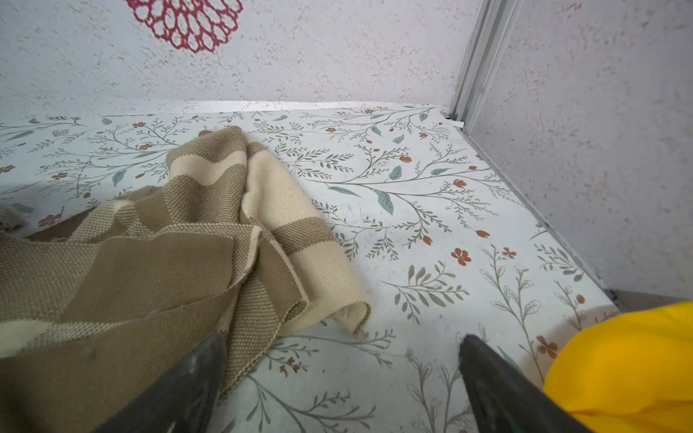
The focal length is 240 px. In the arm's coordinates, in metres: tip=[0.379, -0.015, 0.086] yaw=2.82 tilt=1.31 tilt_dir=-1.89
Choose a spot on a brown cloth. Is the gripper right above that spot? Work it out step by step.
Brown cloth: pixel (215, 251)
Spot straight below the gripper: (344, 403)
Error right in the image ~ -0.096 m
Error up in the image ~ 0.077 m
Image right, in the arm's axes = (cos(yaw), sin(yaw)) = (cos(2.82), sin(2.82)) = (-0.949, 0.316)
Image up, in the arm's axes = (-sin(yaw), cos(yaw)) = (-0.316, -0.949)
Move = error right * image right + error up * image up = -0.096 * (-0.949, 0.316) + 0.077 * (-0.316, -0.949) = (0.067, -0.103) m
Goal = tip + move = (0.379, -0.015) + (0.067, -0.103) = (0.446, -0.118) m
Length of the move = sqrt(0.067**2 + (-0.103)**2) = 0.123 m
Lined up (within 0.02 m)? 0.123 >= 0.02, so no
